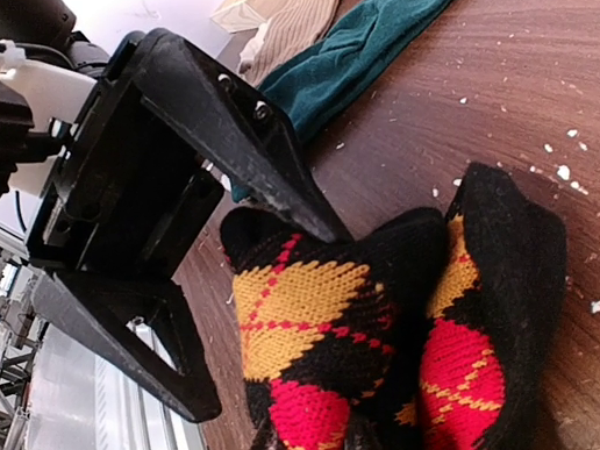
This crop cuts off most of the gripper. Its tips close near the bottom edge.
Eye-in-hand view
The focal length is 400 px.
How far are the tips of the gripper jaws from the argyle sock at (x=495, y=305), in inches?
2.2 in

